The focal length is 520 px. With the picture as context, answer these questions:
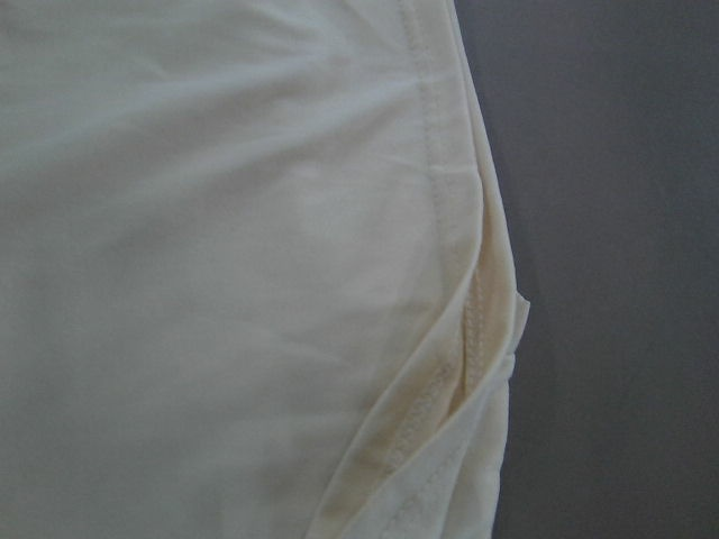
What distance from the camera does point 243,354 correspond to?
0.556ft

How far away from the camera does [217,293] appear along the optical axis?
6.81 inches

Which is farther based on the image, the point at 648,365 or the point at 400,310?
the point at 648,365

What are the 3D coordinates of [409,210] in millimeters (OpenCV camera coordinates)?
(19, -22, 201)

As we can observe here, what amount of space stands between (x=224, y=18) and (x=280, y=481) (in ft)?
0.56

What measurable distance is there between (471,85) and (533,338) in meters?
0.11

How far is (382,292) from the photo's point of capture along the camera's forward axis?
188mm

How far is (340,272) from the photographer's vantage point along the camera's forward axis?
18.6cm

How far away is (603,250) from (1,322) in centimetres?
22.1

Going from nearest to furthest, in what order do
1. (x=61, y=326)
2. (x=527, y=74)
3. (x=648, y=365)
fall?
(x=61, y=326)
(x=648, y=365)
(x=527, y=74)

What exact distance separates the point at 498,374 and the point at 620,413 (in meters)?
0.05

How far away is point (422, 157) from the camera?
0.21 metres

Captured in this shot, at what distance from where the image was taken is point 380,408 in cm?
17.5

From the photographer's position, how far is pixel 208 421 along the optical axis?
16.1cm

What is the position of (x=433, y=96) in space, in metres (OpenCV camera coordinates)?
(0.031, -0.073, 0.221)

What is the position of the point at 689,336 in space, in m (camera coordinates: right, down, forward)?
(0.139, 0.029, 0.219)

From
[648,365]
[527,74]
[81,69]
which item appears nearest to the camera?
[81,69]

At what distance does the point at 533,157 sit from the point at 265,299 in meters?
0.13

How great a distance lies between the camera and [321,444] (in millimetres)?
167

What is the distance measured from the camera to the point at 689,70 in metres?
0.27

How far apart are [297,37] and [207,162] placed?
0.07 metres

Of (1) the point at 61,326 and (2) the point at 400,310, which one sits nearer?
(1) the point at 61,326
